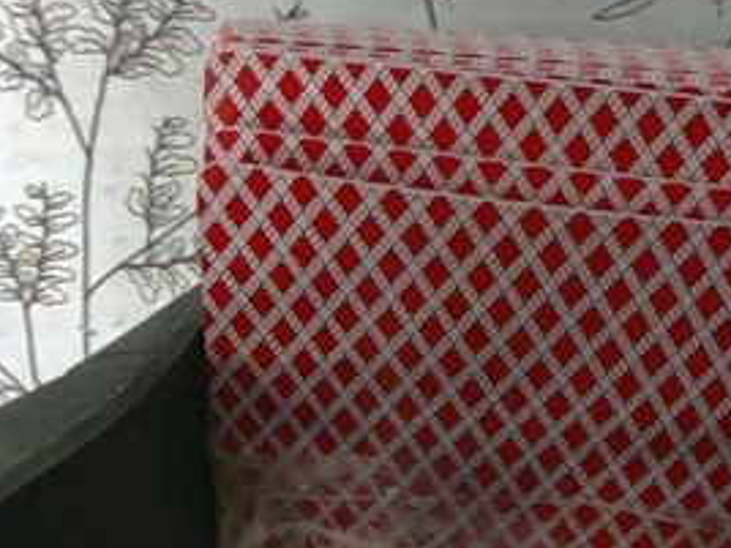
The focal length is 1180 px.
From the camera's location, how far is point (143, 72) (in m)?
0.151

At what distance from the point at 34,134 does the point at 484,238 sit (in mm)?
76

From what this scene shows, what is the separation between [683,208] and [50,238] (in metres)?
0.096

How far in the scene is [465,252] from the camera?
10.4cm

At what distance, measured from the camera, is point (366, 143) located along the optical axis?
10.2 centimetres

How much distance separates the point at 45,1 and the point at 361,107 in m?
0.063

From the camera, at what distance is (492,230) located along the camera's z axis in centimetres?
10.2

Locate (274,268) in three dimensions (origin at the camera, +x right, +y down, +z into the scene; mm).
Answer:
(-8, -1, 110)

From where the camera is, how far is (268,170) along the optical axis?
0.346 feet

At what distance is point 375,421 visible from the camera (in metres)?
0.115

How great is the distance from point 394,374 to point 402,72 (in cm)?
2.9

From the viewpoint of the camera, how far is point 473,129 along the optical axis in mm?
99

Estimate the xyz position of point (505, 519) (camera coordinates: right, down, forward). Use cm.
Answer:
(1.4, 2.4, 11.7)

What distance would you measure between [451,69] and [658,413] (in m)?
0.037

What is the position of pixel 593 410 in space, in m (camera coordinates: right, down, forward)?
(0.021, 0.012, 0.109)

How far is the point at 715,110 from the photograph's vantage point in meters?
0.093

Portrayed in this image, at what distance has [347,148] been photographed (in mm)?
103
